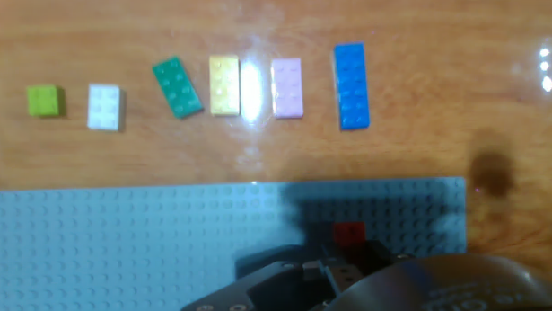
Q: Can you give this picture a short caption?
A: Toy bricks lined up beside a baseplate
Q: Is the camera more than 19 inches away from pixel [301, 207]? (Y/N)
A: N
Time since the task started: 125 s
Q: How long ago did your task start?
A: 125 seconds ago
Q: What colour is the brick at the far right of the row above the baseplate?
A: Blue
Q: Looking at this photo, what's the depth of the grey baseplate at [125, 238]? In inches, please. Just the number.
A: 9
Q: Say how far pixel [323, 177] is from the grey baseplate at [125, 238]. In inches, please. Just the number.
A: 5
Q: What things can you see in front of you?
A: I can see several colourful toy bricks, a studded baseplate, a shiny wooden surface and part of a gripper.
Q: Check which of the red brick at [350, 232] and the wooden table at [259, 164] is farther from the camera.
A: wooden table
